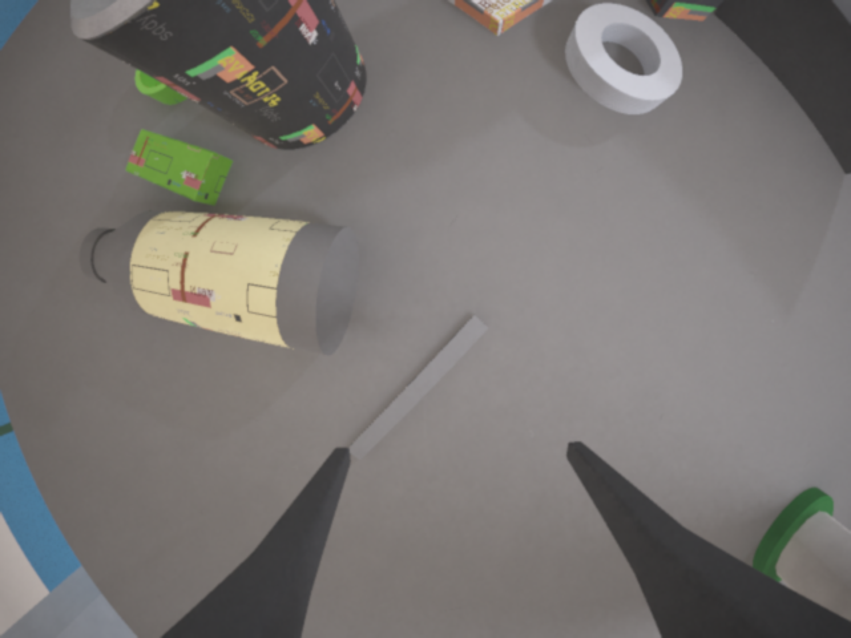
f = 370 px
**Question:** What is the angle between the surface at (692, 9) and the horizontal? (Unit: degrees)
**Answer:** 90

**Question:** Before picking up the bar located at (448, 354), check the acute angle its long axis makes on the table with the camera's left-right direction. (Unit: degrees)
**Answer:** 48

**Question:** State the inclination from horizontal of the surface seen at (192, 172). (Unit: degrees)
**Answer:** 0

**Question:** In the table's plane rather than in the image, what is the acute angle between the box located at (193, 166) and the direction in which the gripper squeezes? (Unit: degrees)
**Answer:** 25

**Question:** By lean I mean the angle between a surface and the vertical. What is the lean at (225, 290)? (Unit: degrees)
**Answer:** 82

